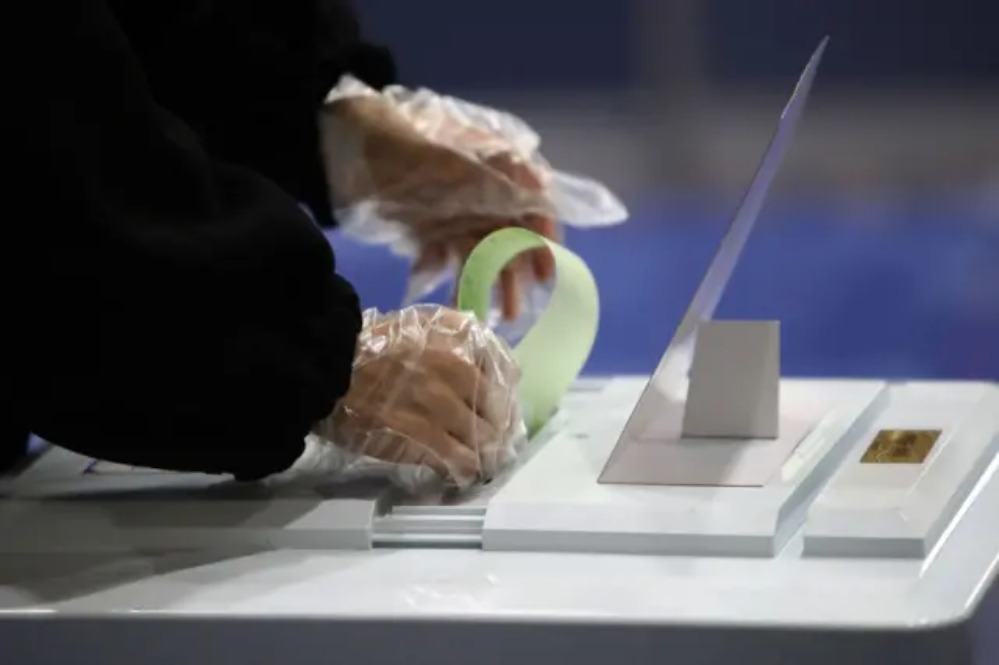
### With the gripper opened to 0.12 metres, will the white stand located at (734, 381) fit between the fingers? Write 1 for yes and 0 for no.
1

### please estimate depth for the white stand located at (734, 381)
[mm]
1361 millimetres

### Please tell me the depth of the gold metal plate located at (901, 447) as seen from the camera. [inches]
51.8 inches

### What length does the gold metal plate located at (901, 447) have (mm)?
42 millimetres

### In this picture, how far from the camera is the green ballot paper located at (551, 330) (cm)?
147.9 centimetres

